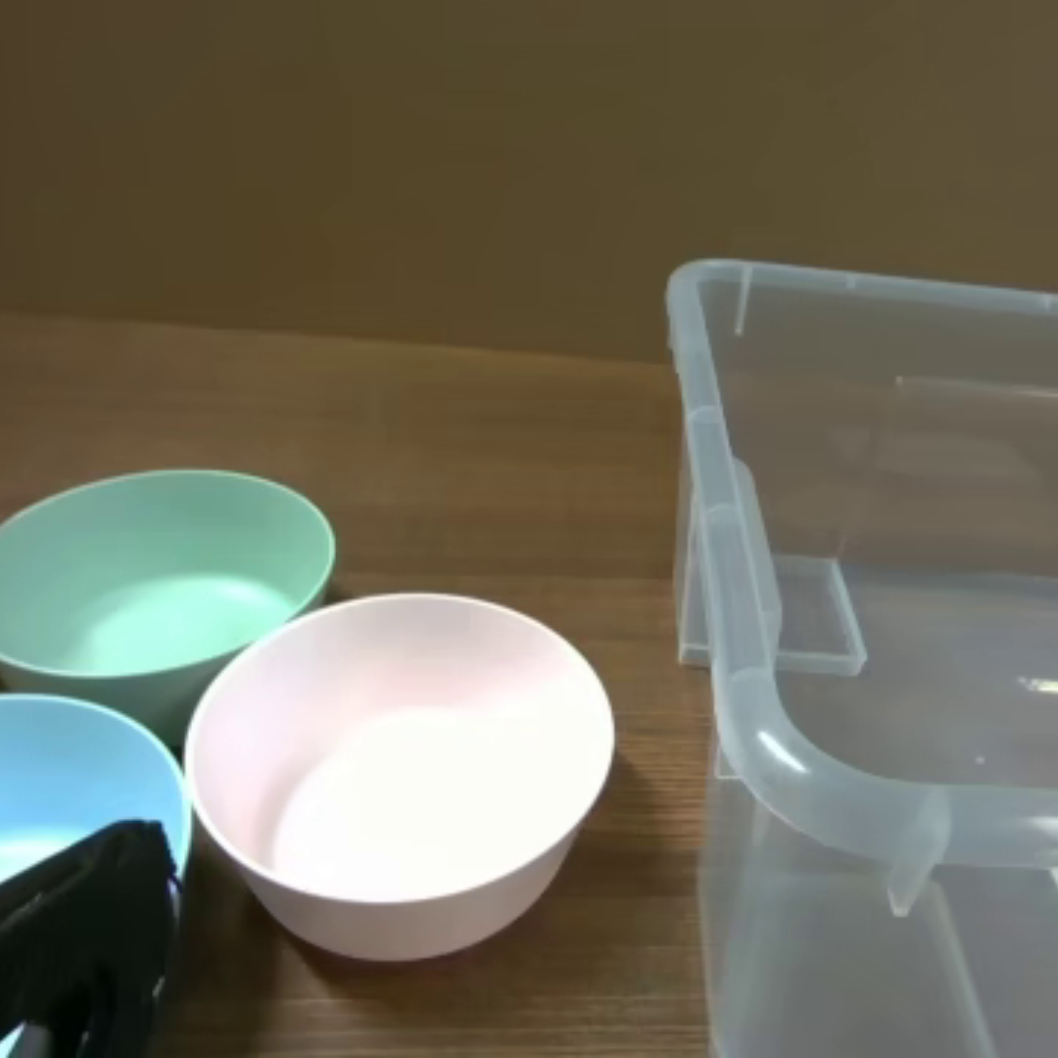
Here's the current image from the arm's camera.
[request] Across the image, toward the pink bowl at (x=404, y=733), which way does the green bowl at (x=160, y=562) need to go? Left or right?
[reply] Right.
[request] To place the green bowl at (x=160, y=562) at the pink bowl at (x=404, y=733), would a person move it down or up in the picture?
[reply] Down.
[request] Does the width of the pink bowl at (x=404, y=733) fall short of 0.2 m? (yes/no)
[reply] Yes.
